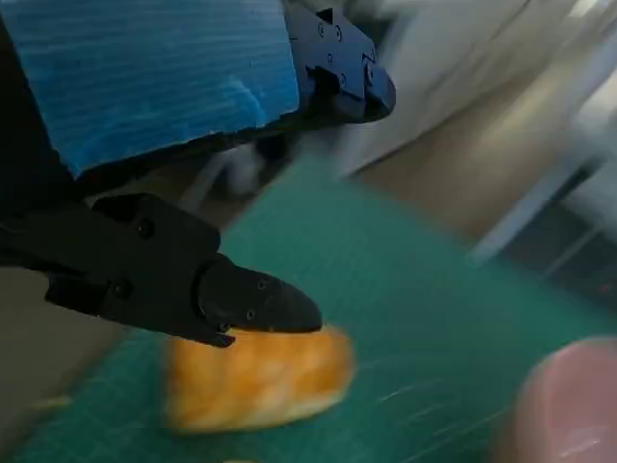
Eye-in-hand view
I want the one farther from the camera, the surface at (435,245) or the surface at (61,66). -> The surface at (435,245).
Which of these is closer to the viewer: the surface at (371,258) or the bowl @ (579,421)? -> The bowl @ (579,421).
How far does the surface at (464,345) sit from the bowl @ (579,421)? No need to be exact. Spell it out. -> Ten centimetres.
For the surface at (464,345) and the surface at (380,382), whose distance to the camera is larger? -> The surface at (464,345).
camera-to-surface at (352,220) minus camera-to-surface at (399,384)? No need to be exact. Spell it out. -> Eleven centimetres.
